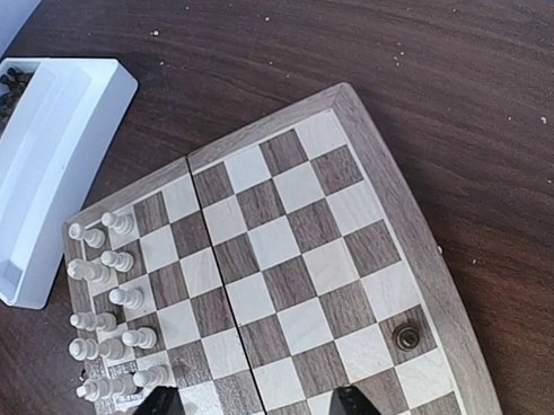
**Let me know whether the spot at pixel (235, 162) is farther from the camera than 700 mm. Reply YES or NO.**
NO.

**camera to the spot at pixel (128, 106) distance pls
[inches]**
14.8

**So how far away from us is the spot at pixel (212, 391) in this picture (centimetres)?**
24.1

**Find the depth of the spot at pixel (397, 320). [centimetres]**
22.7

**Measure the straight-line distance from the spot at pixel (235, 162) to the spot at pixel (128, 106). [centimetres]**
16.9

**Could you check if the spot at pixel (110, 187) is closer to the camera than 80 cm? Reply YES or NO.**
YES.

